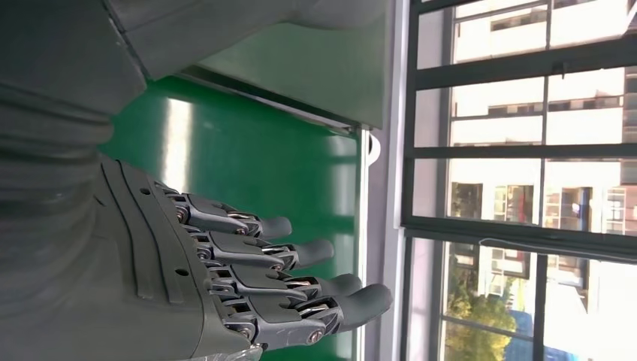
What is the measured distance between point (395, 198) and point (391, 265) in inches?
21.03

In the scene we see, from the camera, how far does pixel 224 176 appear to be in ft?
1.462

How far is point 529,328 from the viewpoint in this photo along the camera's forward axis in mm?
2333

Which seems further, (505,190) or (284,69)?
(505,190)

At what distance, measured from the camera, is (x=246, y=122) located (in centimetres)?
47.1

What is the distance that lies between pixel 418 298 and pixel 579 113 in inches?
71.25

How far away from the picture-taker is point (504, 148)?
91.76 inches

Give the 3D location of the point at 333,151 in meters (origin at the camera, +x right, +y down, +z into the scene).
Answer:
(0.029, -0.066, 0.641)

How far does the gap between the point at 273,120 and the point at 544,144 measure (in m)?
2.366

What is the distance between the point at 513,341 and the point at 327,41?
274.7 cm

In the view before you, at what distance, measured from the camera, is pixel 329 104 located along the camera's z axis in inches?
20.54

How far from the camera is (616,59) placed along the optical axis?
1.910 meters

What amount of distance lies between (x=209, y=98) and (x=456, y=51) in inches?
100.35

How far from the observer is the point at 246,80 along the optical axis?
1.241 feet

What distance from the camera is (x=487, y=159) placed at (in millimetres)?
2402

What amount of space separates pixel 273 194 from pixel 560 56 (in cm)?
237.8

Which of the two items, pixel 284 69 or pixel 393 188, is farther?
pixel 393 188

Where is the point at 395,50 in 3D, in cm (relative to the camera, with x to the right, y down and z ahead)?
(61.0, -106.7, 255.2)

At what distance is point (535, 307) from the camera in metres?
2.310

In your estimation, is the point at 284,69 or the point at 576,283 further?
the point at 576,283

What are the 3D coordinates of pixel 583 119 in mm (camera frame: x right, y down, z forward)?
(1746, -433, 2110)
